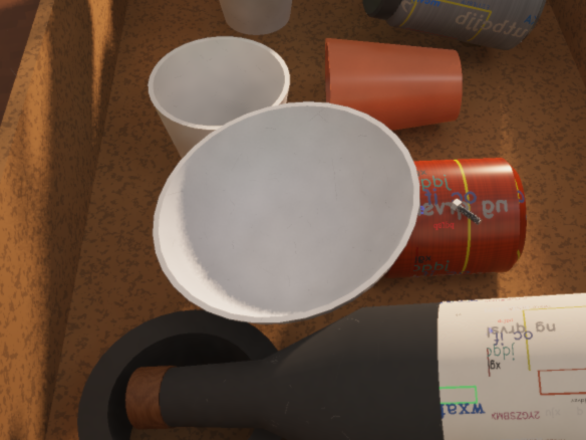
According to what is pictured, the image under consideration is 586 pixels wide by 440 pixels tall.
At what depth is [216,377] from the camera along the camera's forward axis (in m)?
0.326

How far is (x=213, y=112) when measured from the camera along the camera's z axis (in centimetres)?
51.5

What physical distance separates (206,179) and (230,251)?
0.044 meters

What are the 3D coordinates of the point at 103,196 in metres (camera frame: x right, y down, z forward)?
(-0.132, -0.016, 0.497)

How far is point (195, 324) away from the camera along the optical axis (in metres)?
0.375

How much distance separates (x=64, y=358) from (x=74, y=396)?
2.6cm

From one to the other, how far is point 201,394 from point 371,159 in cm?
15.8

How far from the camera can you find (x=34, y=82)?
1.318ft

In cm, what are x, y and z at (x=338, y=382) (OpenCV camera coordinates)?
(1.9, 6.7, 28.6)

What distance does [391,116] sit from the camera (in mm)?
485

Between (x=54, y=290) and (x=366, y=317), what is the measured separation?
205 mm

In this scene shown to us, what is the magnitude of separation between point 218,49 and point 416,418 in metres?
0.306

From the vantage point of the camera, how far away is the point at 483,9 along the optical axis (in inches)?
19.87

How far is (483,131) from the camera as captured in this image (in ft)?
1.726

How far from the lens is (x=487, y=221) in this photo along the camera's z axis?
39.3 centimetres

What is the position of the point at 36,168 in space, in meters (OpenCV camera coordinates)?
(-0.142, -0.029, 0.398)

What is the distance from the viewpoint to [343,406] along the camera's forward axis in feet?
0.928
